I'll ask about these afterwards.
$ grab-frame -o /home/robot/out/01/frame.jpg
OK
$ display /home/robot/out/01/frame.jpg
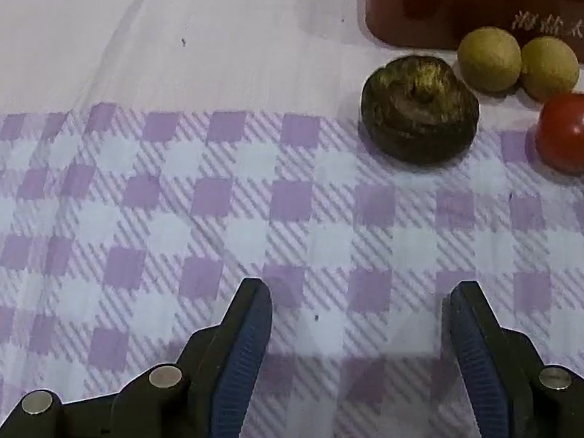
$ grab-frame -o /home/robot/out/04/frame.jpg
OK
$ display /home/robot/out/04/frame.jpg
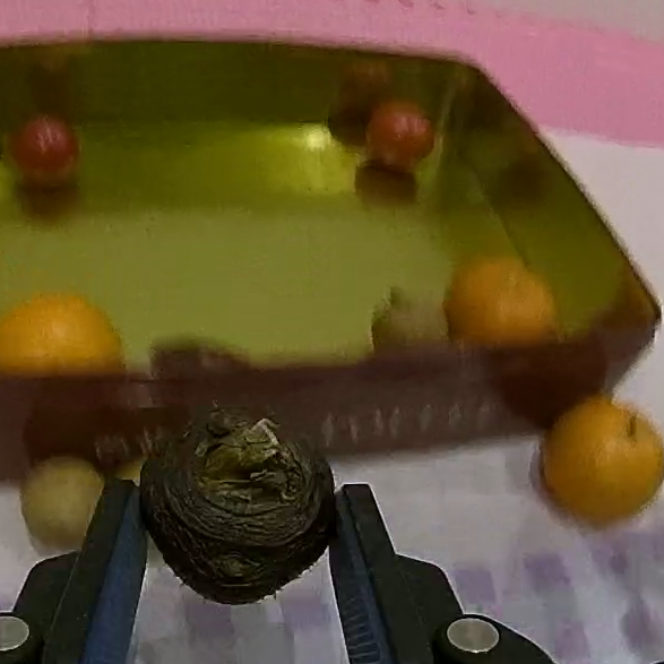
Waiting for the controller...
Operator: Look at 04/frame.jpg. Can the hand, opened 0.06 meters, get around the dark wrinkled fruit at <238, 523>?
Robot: Yes.
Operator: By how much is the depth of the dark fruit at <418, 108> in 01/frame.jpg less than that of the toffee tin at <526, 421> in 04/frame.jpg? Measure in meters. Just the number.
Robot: 0.078
